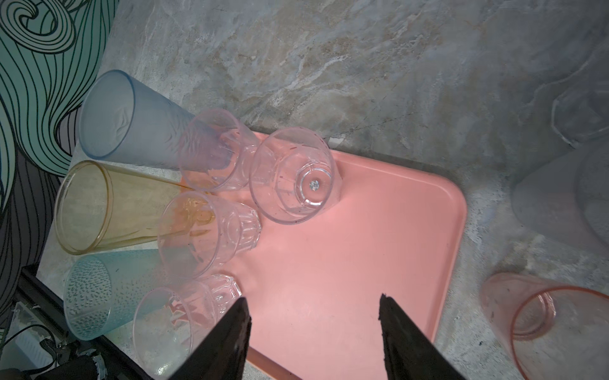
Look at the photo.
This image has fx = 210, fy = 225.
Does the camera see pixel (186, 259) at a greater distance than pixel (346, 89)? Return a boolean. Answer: false
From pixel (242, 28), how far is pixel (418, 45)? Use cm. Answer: 27.1 centimeters
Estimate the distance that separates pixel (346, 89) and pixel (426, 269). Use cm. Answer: 22.6 centimeters
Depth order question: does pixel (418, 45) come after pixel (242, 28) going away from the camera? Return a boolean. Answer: false
